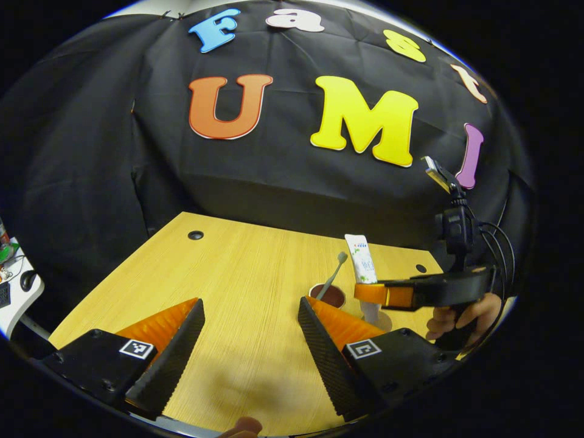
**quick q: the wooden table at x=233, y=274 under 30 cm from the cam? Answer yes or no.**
no

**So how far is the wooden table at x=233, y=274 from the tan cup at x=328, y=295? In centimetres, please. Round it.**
~23 cm

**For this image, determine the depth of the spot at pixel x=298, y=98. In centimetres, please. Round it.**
~50 cm

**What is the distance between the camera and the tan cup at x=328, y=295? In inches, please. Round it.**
~14 in

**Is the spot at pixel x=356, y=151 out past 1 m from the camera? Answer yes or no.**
no

